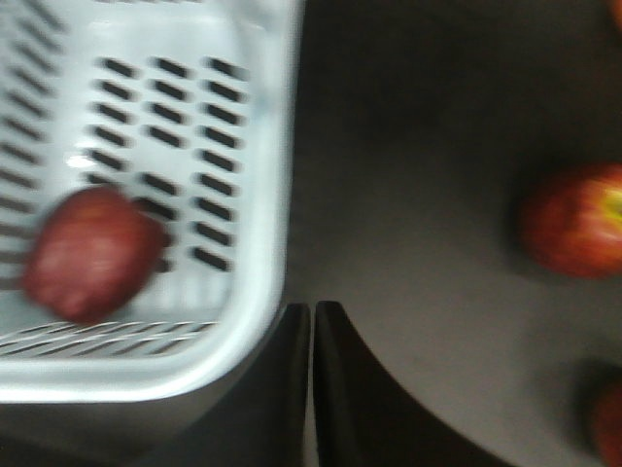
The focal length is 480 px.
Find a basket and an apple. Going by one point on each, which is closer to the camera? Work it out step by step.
Basket: pixel (268, 147), depth: about 22.0 cm
Apple: pixel (91, 253), depth: about 28.1 cm
Depths: 22.0 < 28.1
Answer: basket
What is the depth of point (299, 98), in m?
0.37
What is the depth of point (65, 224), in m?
0.28
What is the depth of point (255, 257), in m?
0.21
